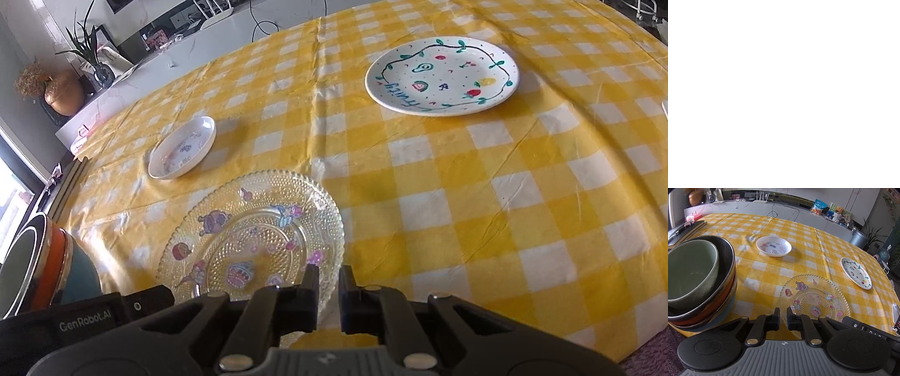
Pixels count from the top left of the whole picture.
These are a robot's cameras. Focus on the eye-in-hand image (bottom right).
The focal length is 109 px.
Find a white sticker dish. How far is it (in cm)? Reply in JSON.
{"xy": [774, 248], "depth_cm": 28.8}
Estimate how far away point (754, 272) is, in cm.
22.3
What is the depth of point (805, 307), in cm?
18.8
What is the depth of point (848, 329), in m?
0.068
